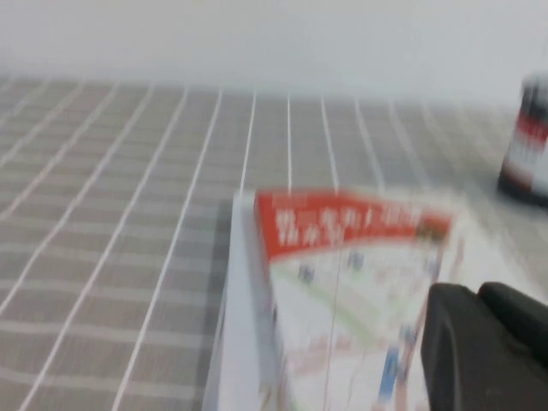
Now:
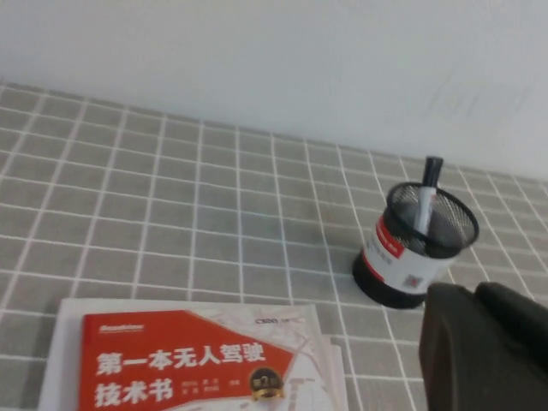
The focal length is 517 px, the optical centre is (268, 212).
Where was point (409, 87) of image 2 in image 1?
[524, 36]
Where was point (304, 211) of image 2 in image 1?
[436, 147]
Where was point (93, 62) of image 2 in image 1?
[230, 57]
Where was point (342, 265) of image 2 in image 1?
[486, 183]
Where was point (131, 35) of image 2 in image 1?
[261, 26]
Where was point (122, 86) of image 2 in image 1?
[254, 76]
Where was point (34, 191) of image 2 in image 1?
[195, 142]
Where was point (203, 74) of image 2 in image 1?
[324, 53]
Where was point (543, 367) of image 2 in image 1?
on the gripper
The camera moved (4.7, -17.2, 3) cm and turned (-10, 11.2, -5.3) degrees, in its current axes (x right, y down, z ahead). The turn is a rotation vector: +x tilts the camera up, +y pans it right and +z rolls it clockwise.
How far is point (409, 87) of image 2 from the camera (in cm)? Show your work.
Same point in image 1: (524, 36)
Lens distortion: small
Without the rotation = (524, 36) rotated by (10, -11.2, 5.3) degrees = (440, -33)
Shift in y = -33 - 87 = -120 px
Pixels from centre = -33 - 212 = -245 px
Depth = (focal length × move down - pixels from centre × move ahead) / shift = (517 × (-17.2) - (-245) × 3) / (-120) = (-8892.4 - (-735)) / (-120) = -8157.4 / (-120) = 68.0 cm
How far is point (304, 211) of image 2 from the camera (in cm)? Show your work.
Same point in image 1: (436, 147)
Lens distortion: small
Without the rotation = (436, 147) rotated by (10, -11.2, 5.3) degrees = (343, 69)
Shift in y = 69 - 211 = -142 px
Pixels from centre = 69 - 212 = -143 px
Depth = (focal length × move down - pixels from centre × move ahead) / shift = (517 × (-17.2) - (-143) × 3) / (-142) = (-8892.4 - (-429)) / (-142) = -8463.4 / (-142) = 59.6 cm
